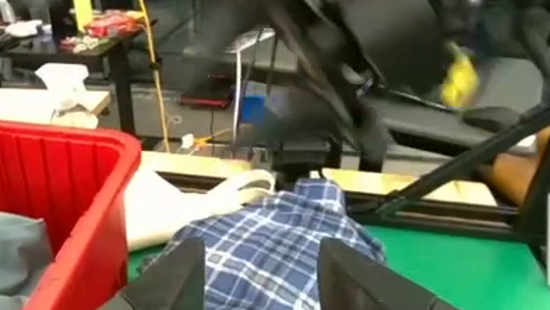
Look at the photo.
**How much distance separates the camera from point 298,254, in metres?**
0.481 metres.

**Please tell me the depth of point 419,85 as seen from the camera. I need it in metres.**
0.245 metres.

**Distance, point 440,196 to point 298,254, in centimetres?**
43.9 centimetres.

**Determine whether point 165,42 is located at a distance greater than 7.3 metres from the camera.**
No.

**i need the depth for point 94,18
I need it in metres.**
2.111 metres.

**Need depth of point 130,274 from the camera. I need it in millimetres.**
611 millimetres.

